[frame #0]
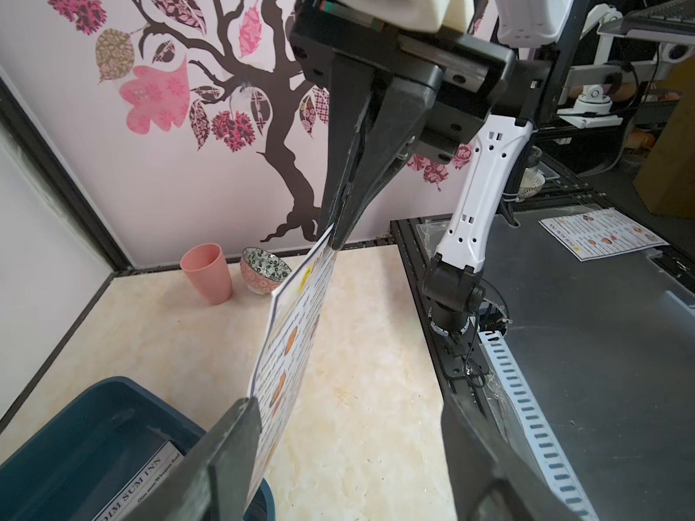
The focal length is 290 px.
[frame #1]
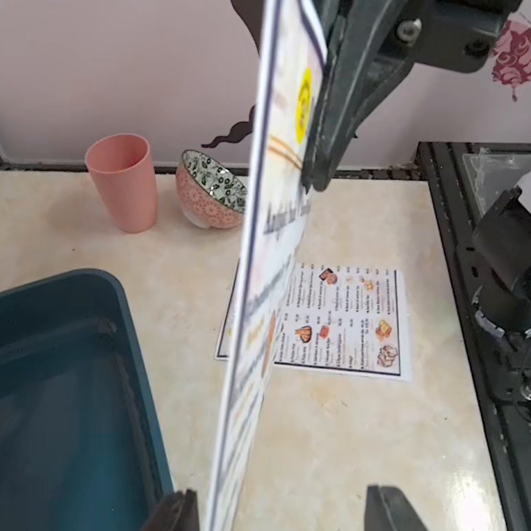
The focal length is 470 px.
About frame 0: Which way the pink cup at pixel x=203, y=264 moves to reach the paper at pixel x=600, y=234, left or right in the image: right.
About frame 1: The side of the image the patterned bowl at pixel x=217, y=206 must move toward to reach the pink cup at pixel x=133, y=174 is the left.
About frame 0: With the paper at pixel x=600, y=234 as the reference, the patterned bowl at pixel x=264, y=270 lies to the left in the picture.
